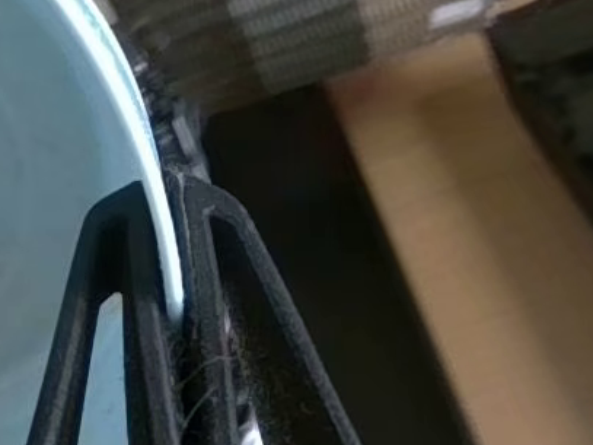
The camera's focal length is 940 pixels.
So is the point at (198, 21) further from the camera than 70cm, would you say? yep
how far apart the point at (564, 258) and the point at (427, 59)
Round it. Estimated: 35cm.
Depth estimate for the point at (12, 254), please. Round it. Roughly 15cm from the viewpoint.
